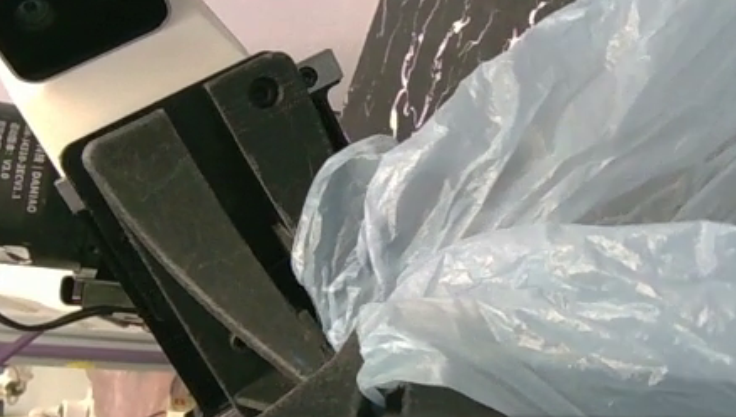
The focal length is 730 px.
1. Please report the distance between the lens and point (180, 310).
18.6 centimetres
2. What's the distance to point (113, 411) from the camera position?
101.3 centimetres
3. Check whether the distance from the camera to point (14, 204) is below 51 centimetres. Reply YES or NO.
YES
